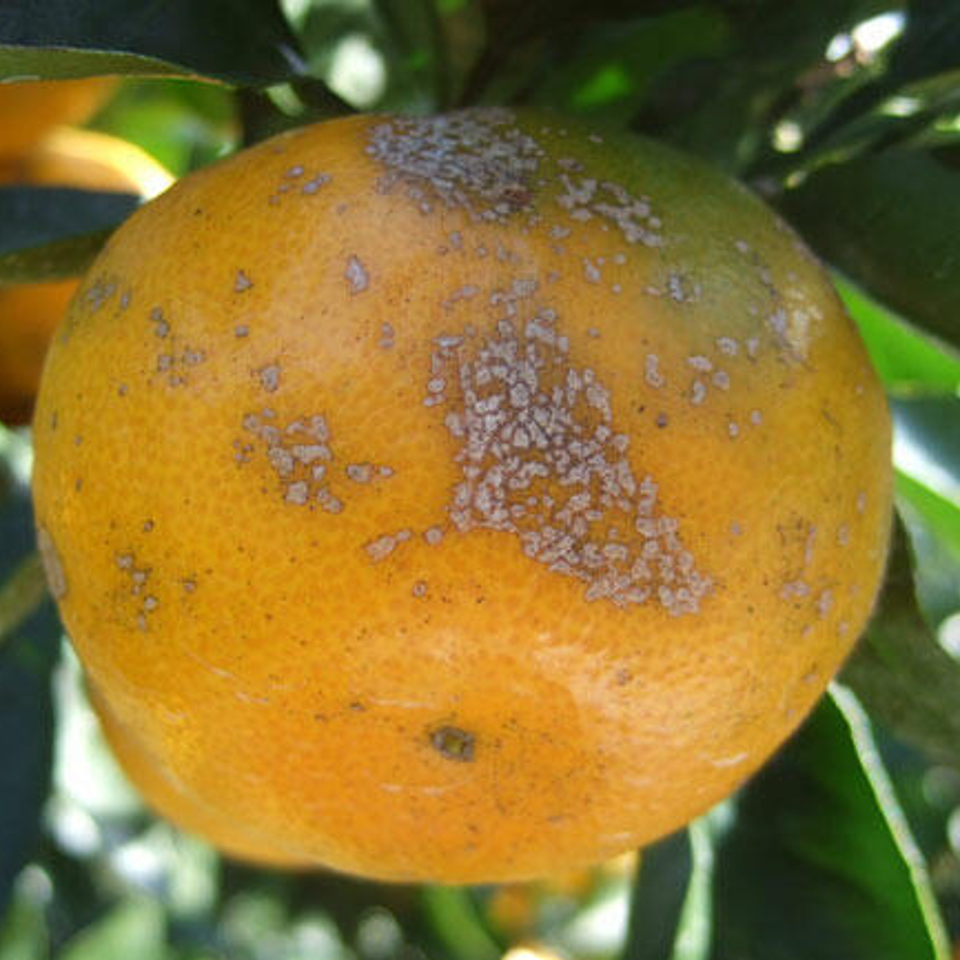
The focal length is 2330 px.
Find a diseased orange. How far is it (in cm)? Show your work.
Pixel: (460, 491)
Endpoints: (41, 504), (885, 477)
Apparent span = sqrt((885 - 41)^2 + (504 - 477)^2) = 844 px
True span: about 6.8 cm
Distance = focal length * true span / apparent span = 2330 * 6.8 / 844 = 18.8 cm
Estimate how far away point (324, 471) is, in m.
0.180
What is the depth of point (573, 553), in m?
0.180
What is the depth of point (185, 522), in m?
0.186
